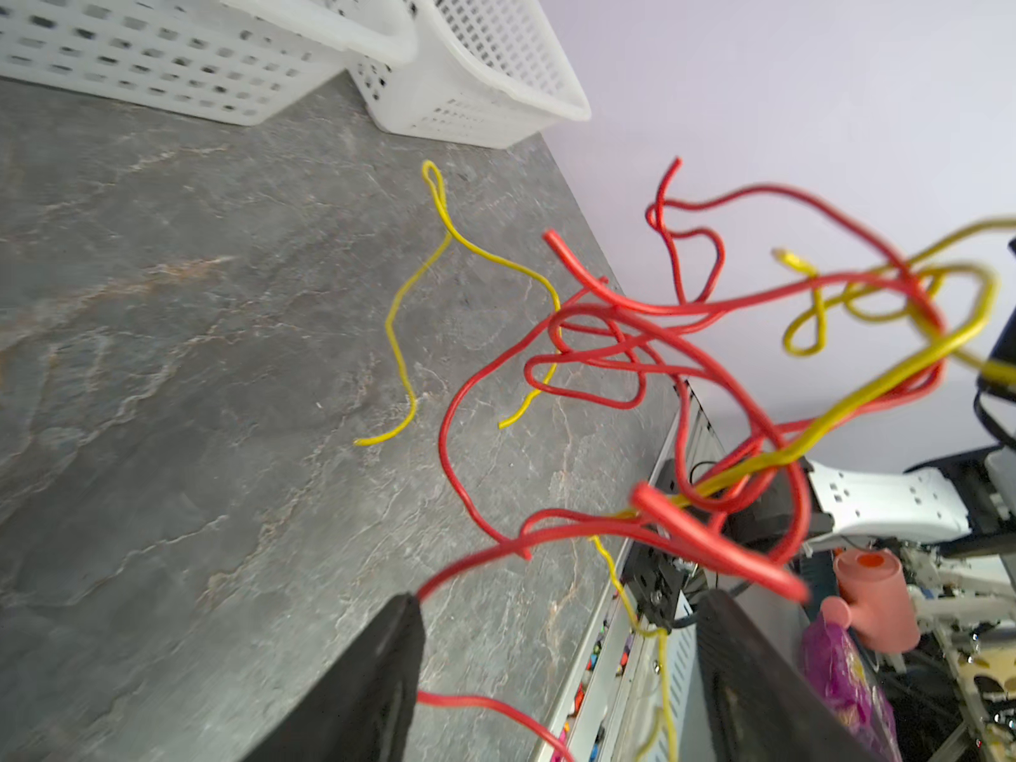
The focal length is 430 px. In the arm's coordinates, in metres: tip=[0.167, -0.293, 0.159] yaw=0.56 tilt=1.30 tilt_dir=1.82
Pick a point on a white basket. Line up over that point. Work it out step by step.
White basket: pixel (487, 86)
Where the gripper would land: (272, 686)
Gap right in the picture ~ -0.025 m, ignoring height (the point only appears right of the landing spot because of the viewpoint)
Gap up in the picture ~ 0.313 m
Picture right, in the arm's axes = (cos(yaw), sin(yaw)) = (cos(0.56), sin(0.56)) = (0.847, 0.531)
Picture up, in the arm's axes = (-sin(yaw), cos(yaw)) = (-0.531, 0.847)
Move = gap right * picture right + gap up * picture up = -0.025 * (0.847, 0.531) + 0.313 * (-0.531, 0.847) = (-0.187, 0.252) m
New position = tip + move = (0.167, -0.293) + (-0.187, 0.252) = (-0.020, -0.041) m
Length of the move = sqrt((-0.187)**2 + 0.252**2) = 0.314 m
Lined up before the move (within 0.02 m)? 0.314 >= 0.02, so no
